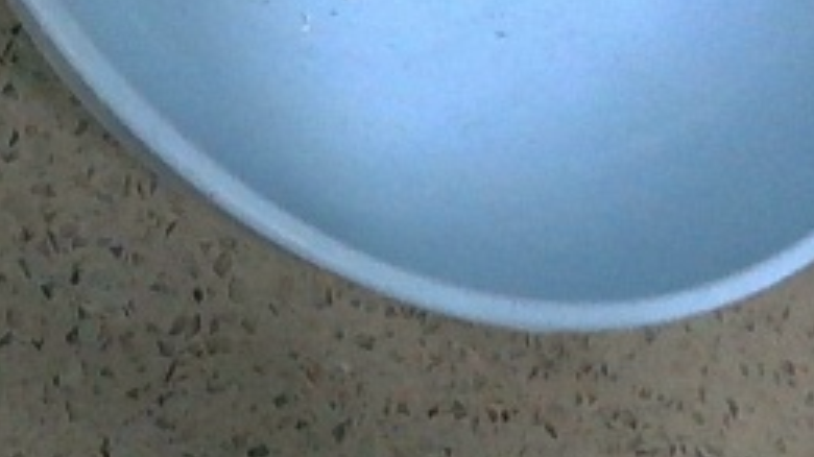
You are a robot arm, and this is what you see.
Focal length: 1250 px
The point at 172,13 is 0.0 centimetres above the counter.
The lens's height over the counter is 15.7 centimetres.
